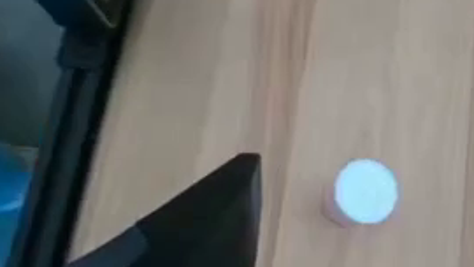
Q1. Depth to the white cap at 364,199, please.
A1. Close to 23.5cm.

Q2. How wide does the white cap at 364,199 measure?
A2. Looks like 2.6cm.

